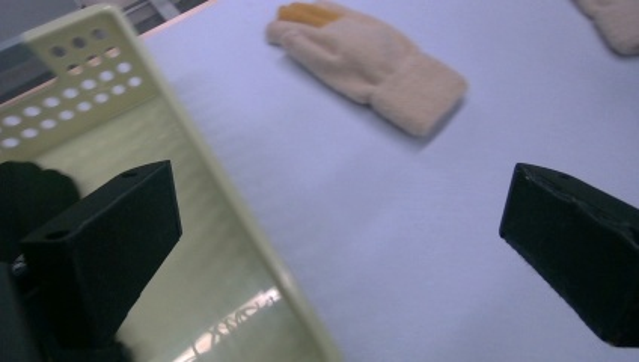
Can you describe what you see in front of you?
I see a pale table surface with a yellow-green plastic basket on the left. A beige glove with a mustard-yellow part lies on the table, and another beige item is partly visible at the top right. Two dark gripper fingers show at the left and right edges.
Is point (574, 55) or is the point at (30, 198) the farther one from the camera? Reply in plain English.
Point (574, 55) is further away.
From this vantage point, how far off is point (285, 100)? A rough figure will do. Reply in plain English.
It's roughly 29 cm from the lens.
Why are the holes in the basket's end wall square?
The holes in the basket's end wall are actually round, not square.
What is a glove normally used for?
A glove is normally worn to keep a hand warm or protected.
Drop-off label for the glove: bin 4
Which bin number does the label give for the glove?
The label gives bin 4 for the glove.
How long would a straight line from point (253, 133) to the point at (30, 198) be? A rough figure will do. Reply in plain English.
roughly 16 cm
